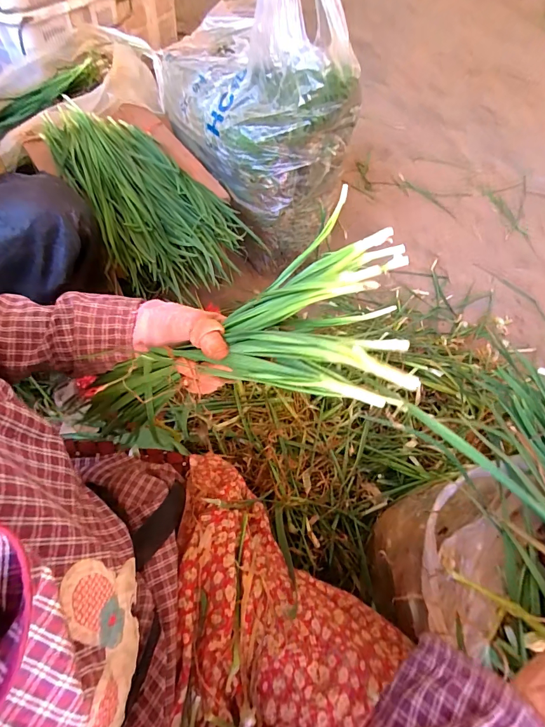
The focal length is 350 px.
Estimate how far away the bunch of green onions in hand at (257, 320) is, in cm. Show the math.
Edge pixels: (124, 432), (388, 228)
Physical size ≈ 33.2 cm
Size in the image = √((388 − 124)² + (432 − 228)²) = 334 px
Distance from the camera = focal length × physical size ÷ size in the image = 350 × 33.2 ÷ 334 = 34.8 cm
